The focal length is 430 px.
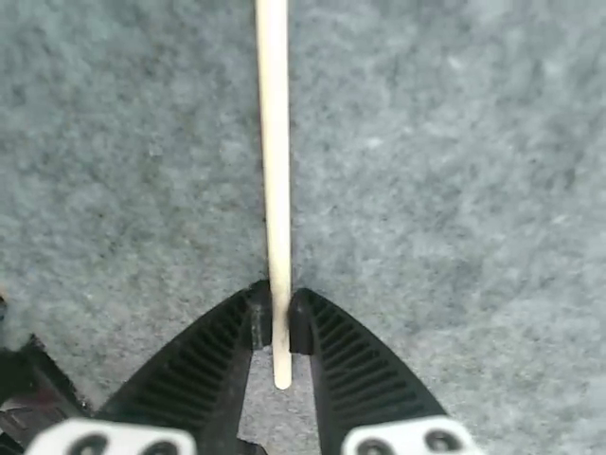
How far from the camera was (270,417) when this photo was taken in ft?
0.495

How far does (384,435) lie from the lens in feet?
0.245

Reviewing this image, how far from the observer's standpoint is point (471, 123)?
8.9 cm

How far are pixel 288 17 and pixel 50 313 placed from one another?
0.107m

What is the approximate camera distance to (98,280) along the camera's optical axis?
119mm

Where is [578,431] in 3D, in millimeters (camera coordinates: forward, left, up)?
(148, -92, -71)

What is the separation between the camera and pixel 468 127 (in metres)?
0.090

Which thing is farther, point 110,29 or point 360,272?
point 360,272

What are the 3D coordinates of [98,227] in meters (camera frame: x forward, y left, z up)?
(0.109, 0.054, 0.000)

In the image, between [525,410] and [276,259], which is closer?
[276,259]

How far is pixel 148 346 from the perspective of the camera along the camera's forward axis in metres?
0.134

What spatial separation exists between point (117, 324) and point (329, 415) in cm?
7.6

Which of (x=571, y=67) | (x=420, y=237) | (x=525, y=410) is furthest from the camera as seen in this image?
(x=525, y=410)

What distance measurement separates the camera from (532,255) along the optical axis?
10.7cm

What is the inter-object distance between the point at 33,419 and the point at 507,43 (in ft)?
0.594

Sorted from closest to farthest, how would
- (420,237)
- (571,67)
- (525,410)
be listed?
(571,67) < (420,237) < (525,410)

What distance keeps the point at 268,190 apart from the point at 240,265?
0.027 m

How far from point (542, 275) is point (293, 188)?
0.224 feet

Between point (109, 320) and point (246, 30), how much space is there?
3.65 inches

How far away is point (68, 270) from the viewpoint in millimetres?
117

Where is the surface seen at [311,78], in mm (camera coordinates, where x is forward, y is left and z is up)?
(86, 0, 30)

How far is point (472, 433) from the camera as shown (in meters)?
0.151

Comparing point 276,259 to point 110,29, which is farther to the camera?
point 276,259
